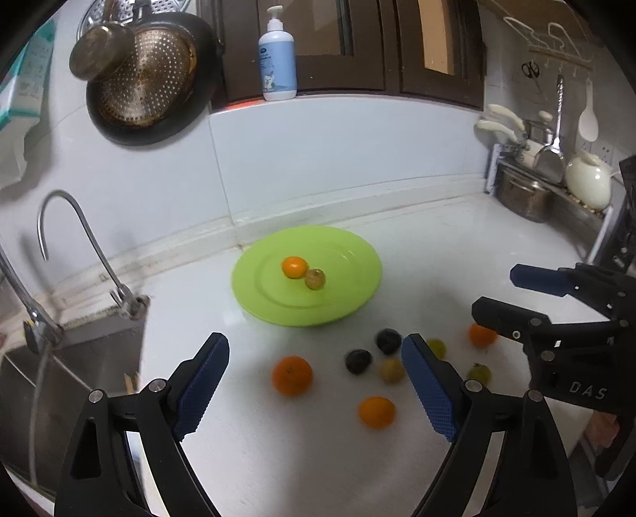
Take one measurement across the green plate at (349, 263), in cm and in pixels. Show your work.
Actual span: about 21.3 cm
Edge pixels: (232, 276), (381, 276)
Span in the image = 381 - 232 = 149 px
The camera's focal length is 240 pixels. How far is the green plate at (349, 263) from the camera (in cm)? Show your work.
Depth = focal length * actual span / span in the image = 240 * 21.3 / 149 = 34.3 cm
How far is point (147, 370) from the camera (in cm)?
24.4
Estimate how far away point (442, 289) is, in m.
0.321
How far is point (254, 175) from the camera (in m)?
0.384
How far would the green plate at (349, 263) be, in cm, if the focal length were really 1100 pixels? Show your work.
Depth = focal length * actual span / span in the image = 1100 * 21.3 / 149 = 157.2 cm
